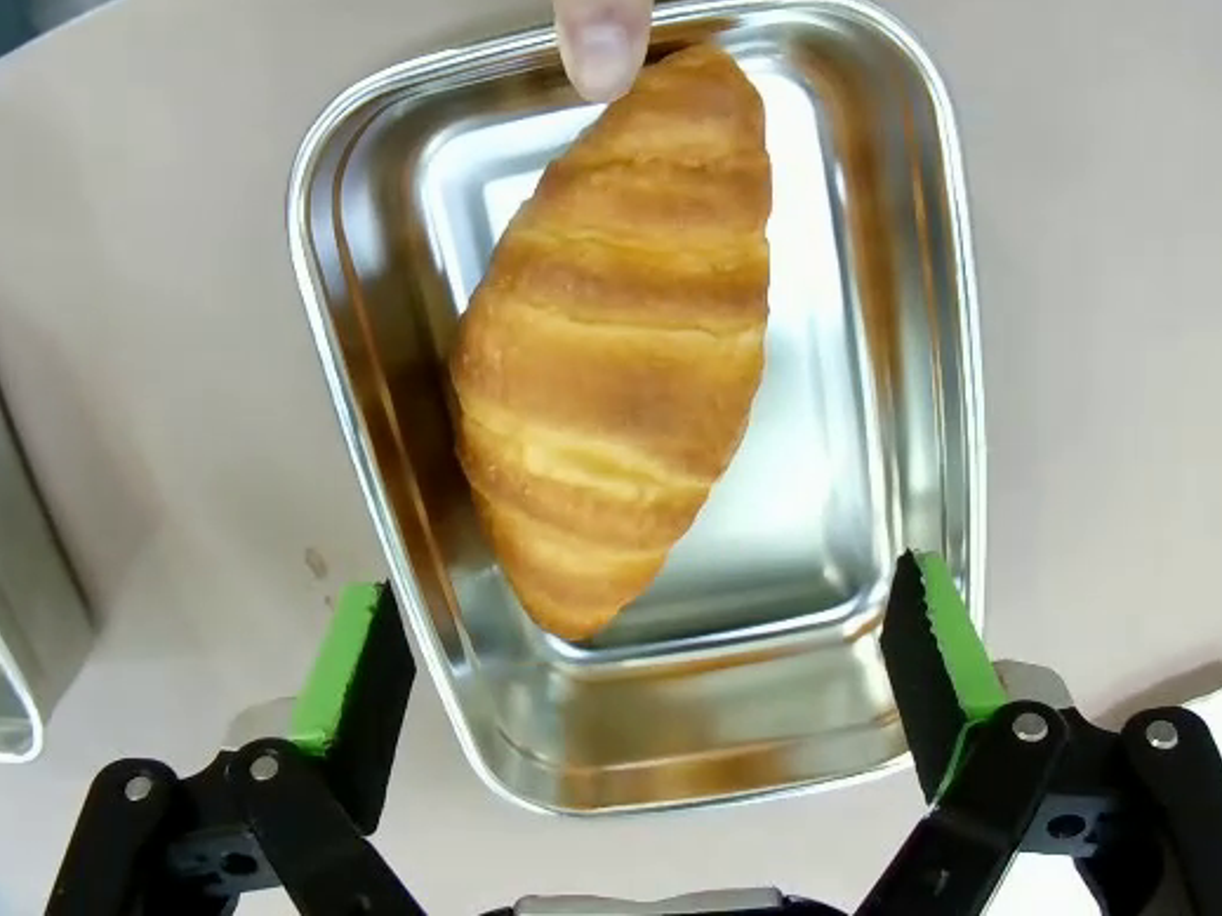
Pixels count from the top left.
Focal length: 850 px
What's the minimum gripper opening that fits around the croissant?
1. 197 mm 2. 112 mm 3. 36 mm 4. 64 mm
4. 64 mm
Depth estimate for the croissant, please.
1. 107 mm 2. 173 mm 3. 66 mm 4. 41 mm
2. 173 mm
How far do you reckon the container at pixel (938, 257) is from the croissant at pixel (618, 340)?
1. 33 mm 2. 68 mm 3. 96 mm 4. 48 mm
2. 68 mm
